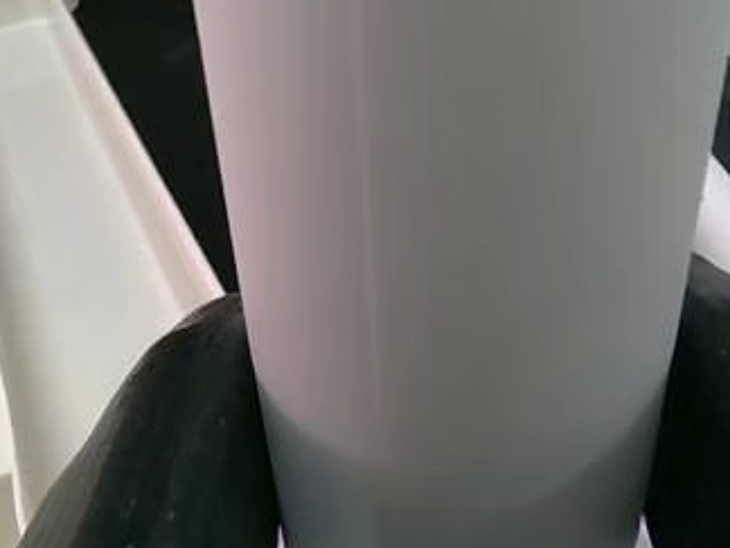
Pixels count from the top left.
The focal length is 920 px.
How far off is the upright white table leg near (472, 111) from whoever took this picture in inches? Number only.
2.1

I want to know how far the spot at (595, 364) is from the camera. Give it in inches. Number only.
2.5

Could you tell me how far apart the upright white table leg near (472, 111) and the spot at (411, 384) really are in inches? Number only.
0.8

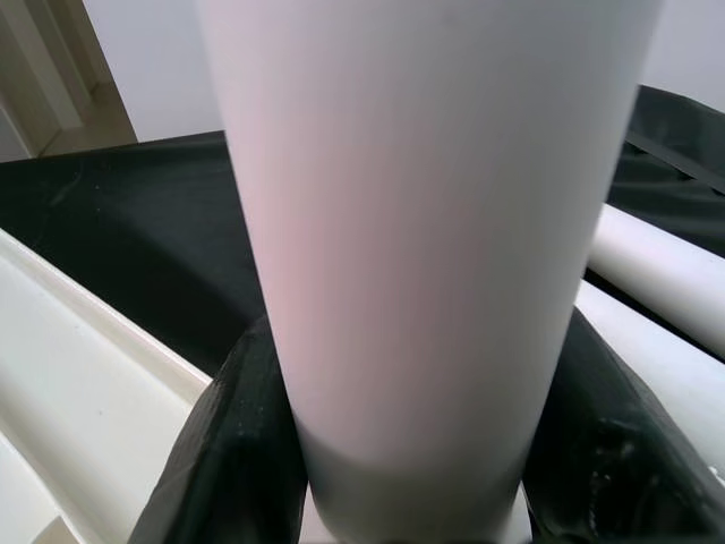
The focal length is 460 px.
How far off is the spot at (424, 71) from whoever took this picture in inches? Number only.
1.6

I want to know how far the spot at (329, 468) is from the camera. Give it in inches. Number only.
2.5

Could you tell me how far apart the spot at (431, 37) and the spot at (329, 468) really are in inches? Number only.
2.1

